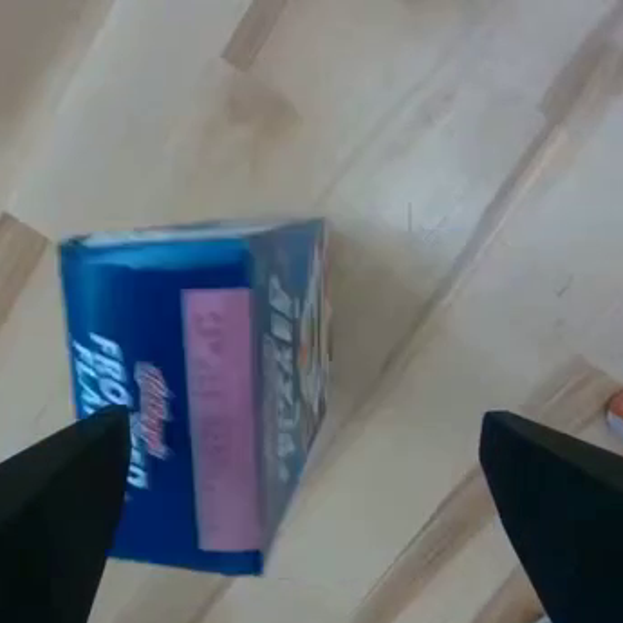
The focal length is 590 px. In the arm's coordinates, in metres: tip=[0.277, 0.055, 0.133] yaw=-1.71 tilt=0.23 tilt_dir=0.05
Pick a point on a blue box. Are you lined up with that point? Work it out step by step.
Blue box: pixel (197, 392)
Where the gripper would land: (294, 338)
Error right in the image ≈ -0.022 m
Error up in the image ≈ 0.006 m, ignoring height (the point only appears below the landing spot because of the viewpoint)
Image right, in the arm's axes = (cos(yaw), sin(yaw)) = (cos(-1.71), sin(-1.71)) = (-0.139, -0.990)
Image up, in the arm's axes = (-sin(yaw), cos(yaw)) = (0.990, -0.139)
Move = error right × image right + error up × image up = -0.022 × (-0.139, -0.990) + 0.006 × (0.990, -0.139) = (0.009, 0.021) m
Target = tip + move = (0.277, 0.055) + (0.009, 0.021) = (0.286, 0.076) m
Length of the move = √(0.009² + 0.021²) = 0.023 m
Lined up (within 0.02 m)? 0.023 ≥ 0.02, so no
